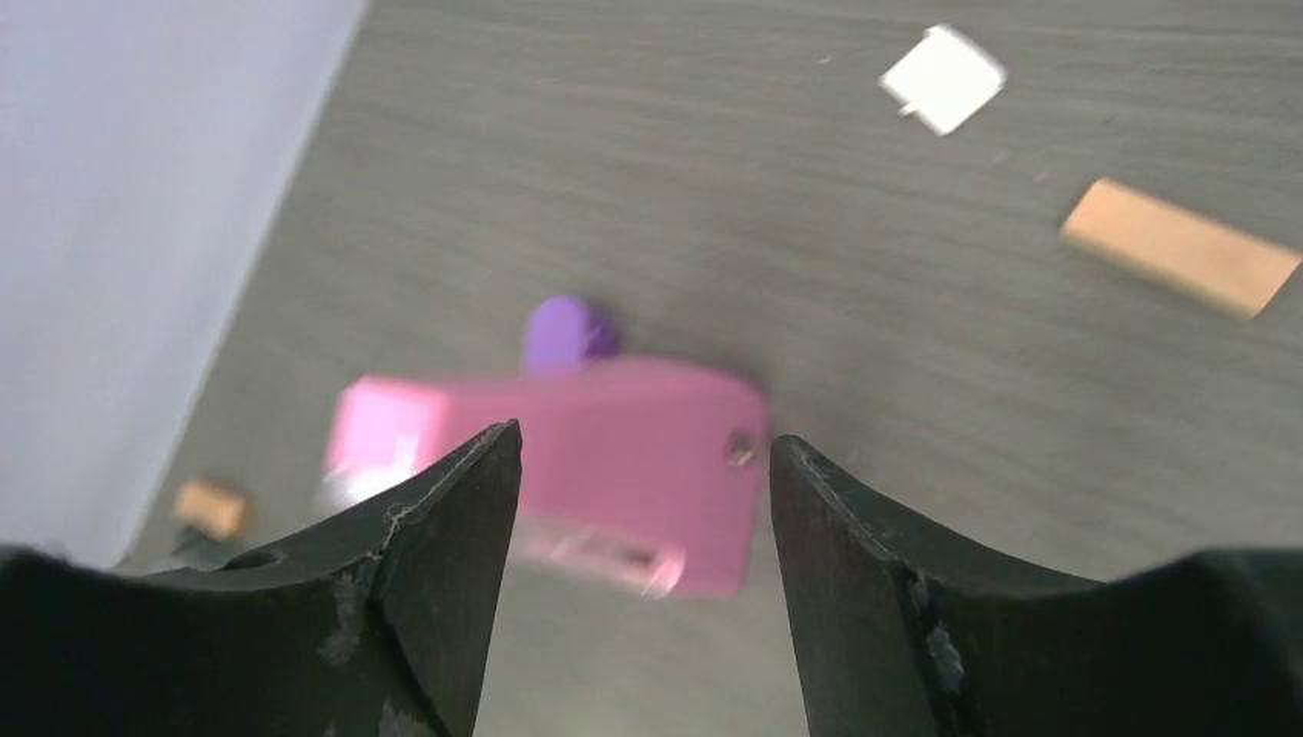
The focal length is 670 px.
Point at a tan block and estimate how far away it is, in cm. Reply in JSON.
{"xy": [1182, 249], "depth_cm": 26.1}
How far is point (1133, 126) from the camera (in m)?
0.289
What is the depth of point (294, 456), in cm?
49.4
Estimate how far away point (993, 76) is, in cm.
32.0
